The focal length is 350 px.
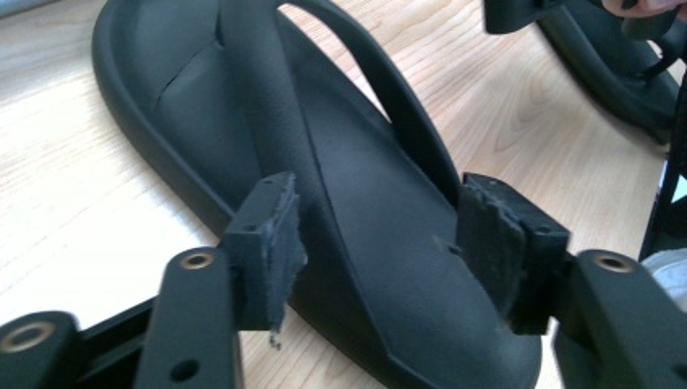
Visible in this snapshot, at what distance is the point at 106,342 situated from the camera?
0.203ft

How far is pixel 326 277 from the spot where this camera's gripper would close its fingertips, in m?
0.04

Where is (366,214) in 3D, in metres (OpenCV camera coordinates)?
(0.011, 0.010, 0.167)

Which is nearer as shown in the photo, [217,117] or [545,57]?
[217,117]

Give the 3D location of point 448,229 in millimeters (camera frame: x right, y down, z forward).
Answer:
(53, 18, 179)

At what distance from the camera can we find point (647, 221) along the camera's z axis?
0.28m

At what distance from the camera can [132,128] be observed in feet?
0.52

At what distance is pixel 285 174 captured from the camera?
10.0cm

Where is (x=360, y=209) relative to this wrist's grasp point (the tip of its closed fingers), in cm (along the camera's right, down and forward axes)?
(-0.2, 0.5, 5.6)

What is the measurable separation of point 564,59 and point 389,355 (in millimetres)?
340

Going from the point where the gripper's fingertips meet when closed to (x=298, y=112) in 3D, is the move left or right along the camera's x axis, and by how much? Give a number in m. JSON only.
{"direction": "left", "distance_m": 0.026}

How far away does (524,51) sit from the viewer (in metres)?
0.32

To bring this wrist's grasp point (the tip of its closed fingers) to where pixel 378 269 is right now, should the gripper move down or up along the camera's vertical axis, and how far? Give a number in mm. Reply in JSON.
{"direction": "down", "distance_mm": 31}

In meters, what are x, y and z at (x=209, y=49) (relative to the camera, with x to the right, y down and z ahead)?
(-0.071, -0.078, 0.187)

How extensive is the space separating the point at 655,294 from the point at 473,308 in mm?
106

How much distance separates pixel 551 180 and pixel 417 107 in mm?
146

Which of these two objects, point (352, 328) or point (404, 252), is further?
point (404, 252)

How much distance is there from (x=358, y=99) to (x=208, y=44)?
0.283 ft

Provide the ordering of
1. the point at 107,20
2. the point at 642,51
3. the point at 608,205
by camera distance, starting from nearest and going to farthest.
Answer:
the point at 107,20 → the point at 608,205 → the point at 642,51

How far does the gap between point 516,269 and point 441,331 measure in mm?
85

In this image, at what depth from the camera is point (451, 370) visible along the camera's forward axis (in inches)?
5.41

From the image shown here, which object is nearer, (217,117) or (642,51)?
(217,117)

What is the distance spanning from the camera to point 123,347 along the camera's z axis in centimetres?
6.2

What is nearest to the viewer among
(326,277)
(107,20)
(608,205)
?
(326,277)

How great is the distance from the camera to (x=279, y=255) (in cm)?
7.7

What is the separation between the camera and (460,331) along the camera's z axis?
14.8cm

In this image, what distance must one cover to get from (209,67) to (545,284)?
0.18 metres
